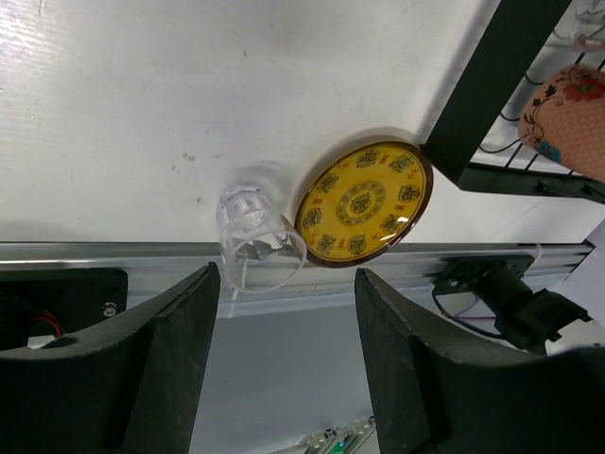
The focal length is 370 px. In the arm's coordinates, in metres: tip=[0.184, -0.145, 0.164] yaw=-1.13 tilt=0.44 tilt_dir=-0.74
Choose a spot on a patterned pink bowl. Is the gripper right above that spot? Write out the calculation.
Patterned pink bowl: at (561, 123)
Going straight down, the gripper lands at: (204, 116)
Error right in the image ≈ 0.290 m
Error up in the image ≈ -0.026 m
Image right, in the arm's axes = (cos(yaw), sin(yaw)) = (cos(-1.13), sin(-1.13)) = (0.427, -0.904)
Image up, in the arm's axes = (-sin(yaw), cos(yaw)) = (0.904, 0.427)
Move = error right · image right + error up · image up = 0.290 · (0.427, -0.904) + (-0.026) · (0.904, 0.427) = (0.100, -0.273) m
Goal = tip + move = (0.184, -0.145) + (0.100, -0.273) = (0.284, -0.418) m
Distance to move = √(0.100² + (-0.273)²) = 0.291 m
Lined up (within 0.02 m)? 0.291 ≥ 0.02, so no
